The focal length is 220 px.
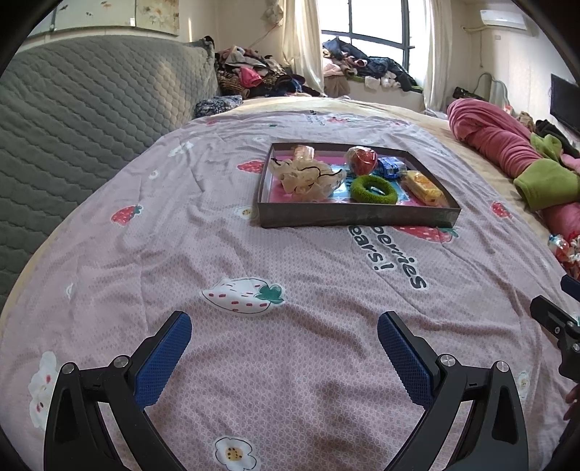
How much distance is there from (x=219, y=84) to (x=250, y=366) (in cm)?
185.8

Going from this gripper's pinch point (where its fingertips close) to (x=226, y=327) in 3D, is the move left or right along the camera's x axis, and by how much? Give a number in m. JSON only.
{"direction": "left", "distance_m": 0.050}

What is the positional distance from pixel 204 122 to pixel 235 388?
847mm

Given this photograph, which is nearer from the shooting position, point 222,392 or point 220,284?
point 222,392

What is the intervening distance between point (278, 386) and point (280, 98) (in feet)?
5.57

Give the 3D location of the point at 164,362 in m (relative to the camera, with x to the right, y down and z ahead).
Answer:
(-0.052, 0.049, 0.077)

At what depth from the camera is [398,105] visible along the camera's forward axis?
2201mm

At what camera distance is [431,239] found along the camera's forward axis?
0.26 metres

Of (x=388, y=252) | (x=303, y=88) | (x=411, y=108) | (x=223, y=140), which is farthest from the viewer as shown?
(x=411, y=108)

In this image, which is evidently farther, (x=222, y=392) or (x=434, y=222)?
(x=434, y=222)

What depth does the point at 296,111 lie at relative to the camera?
0.77 m

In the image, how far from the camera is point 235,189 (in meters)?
0.35

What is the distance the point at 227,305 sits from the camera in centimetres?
18.6

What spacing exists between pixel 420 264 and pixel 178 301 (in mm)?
258

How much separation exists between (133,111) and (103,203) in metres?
0.49

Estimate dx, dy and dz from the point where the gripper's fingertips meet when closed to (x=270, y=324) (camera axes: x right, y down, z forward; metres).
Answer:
(-0.013, 0.028, 0.047)

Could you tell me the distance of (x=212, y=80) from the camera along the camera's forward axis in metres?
1.20

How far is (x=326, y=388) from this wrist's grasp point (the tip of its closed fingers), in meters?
0.07

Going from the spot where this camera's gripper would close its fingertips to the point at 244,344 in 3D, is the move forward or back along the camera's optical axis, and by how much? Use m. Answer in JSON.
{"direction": "forward", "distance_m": 0.035}

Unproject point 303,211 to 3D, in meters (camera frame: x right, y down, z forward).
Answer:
(0.021, -0.045, 0.274)

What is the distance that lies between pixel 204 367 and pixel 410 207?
29.4 centimetres

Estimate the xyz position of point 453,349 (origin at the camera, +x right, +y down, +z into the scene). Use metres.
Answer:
(0.145, 0.088, 0.140)

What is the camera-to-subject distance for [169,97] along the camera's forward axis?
758mm

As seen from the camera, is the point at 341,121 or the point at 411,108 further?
the point at 411,108

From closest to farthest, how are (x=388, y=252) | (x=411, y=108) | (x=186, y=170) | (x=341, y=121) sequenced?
(x=388, y=252) → (x=186, y=170) → (x=341, y=121) → (x=411, y=108)

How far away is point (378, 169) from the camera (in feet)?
1.27

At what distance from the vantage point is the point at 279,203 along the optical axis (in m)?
0.27
